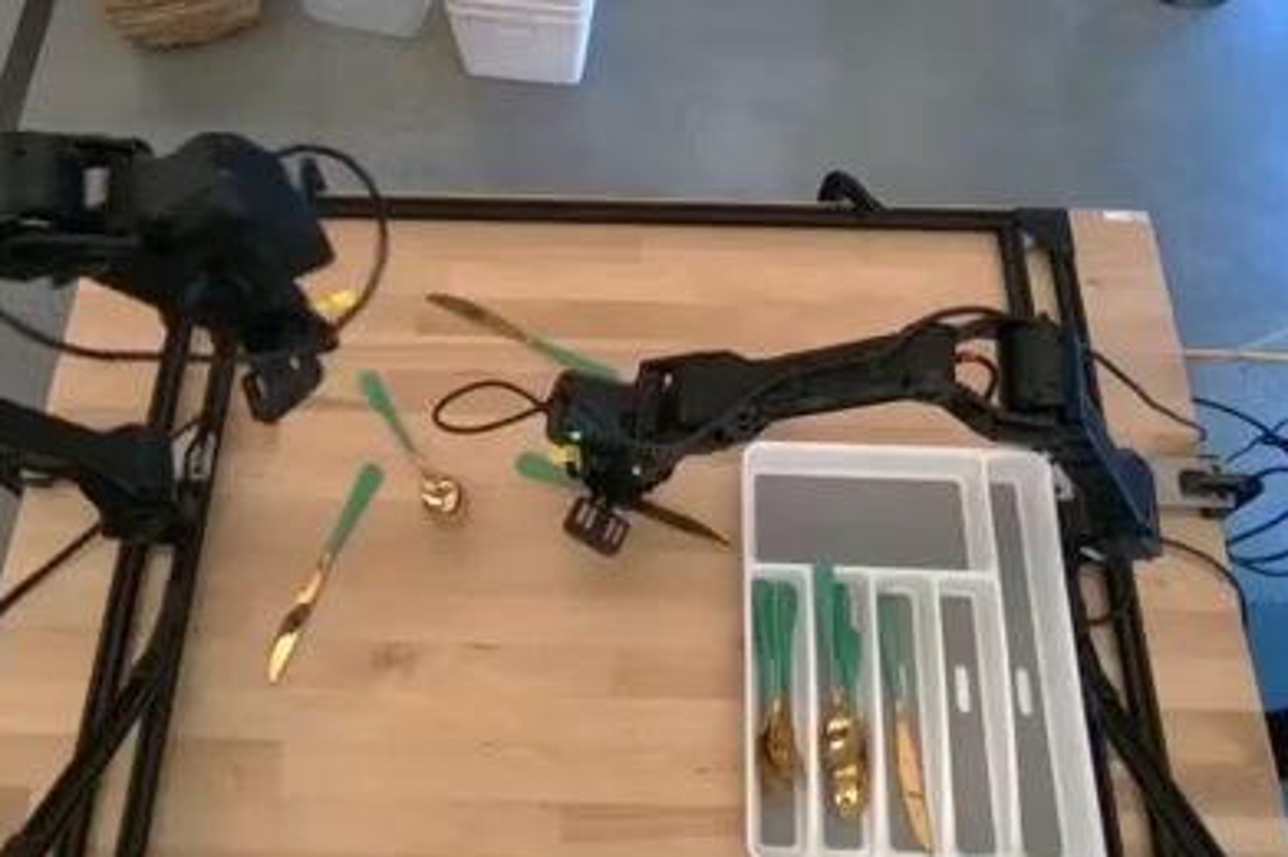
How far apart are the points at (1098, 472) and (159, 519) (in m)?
0.805
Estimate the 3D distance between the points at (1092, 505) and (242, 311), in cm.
70.6
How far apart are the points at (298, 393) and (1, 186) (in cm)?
20.4
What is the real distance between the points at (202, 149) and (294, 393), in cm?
16.8
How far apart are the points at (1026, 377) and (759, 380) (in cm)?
19.2
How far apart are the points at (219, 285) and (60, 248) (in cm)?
11.0
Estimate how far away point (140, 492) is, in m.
0.904
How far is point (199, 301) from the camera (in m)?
0.664
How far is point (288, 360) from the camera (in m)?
0.671
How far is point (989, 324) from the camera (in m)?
0.754
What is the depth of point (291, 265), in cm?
68.3
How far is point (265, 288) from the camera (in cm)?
68.1
